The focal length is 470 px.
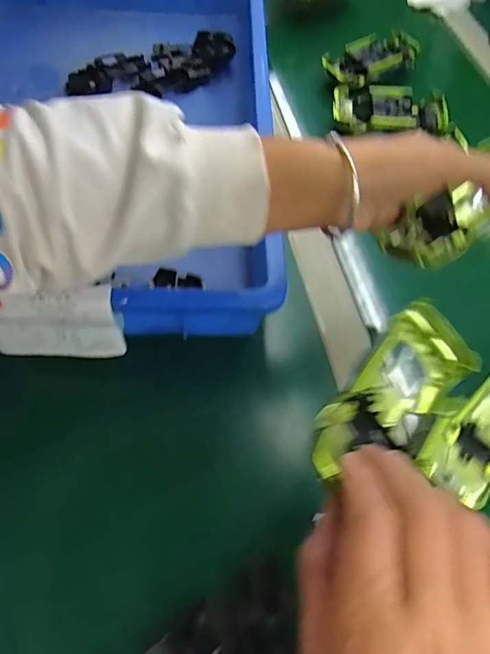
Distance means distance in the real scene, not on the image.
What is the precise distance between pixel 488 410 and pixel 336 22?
24.80 inches

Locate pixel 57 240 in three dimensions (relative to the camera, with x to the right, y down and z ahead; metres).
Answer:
(-0.097, -0.045, 0.243)

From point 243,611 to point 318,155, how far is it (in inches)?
10.95

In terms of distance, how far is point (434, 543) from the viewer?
166mm

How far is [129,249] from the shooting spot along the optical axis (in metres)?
0.27

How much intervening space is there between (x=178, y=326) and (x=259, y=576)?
188 mm

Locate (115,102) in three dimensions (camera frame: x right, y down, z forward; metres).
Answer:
(-0.070, -0.121, 0.251)

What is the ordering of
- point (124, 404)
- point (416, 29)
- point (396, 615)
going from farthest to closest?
1. point (416, 29)
2. point (124, 404)
3. point (396, 615)

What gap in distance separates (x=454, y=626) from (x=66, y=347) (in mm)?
300

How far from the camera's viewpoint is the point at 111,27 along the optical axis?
0.67 meters

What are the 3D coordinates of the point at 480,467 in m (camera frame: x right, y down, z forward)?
(0.183, 0.109, 0.362)

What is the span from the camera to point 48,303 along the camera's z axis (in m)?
0.33

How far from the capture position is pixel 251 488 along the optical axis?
0.55 m

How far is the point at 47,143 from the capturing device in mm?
228

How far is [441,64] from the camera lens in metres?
0.84

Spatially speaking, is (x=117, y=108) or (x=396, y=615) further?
(x=117, y=108)

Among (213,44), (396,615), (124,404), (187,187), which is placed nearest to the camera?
(396,615)

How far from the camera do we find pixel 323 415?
224 millimetres

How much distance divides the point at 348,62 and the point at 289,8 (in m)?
0.15

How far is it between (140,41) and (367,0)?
1.148 feet

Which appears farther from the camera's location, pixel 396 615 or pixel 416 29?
pixel 416 29

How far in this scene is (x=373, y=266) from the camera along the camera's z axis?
554mm
